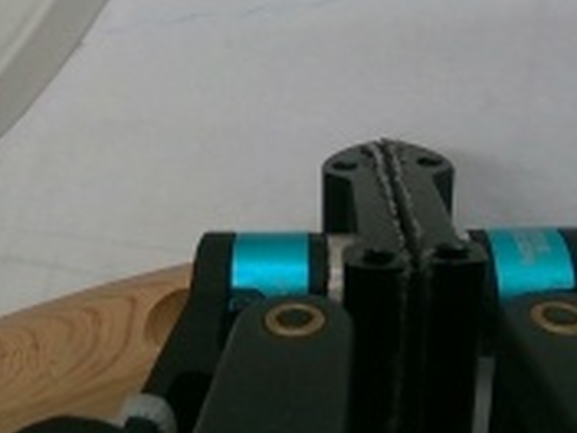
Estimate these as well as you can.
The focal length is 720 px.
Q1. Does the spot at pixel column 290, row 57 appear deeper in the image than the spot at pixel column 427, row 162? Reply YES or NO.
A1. YES

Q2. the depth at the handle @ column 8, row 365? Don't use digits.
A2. twelve centimetres

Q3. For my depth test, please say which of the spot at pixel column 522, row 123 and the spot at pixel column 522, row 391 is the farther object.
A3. the spot at pixel column 522, row 123

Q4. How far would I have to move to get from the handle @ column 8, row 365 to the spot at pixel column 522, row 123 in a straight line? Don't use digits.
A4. nine centimetres

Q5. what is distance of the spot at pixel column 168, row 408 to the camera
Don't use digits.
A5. seven centimetres

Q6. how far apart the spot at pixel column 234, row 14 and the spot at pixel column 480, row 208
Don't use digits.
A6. seven centimetres

